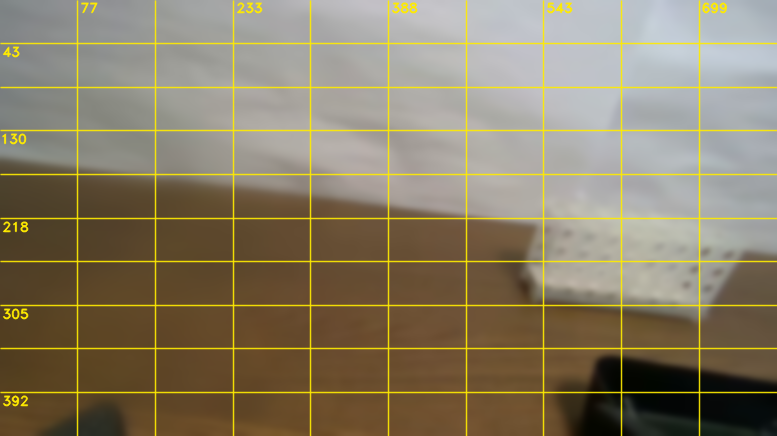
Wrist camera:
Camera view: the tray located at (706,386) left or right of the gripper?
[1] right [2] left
[1] right
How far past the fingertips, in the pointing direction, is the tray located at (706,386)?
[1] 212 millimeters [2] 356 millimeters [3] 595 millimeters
[1] 212 millimeters
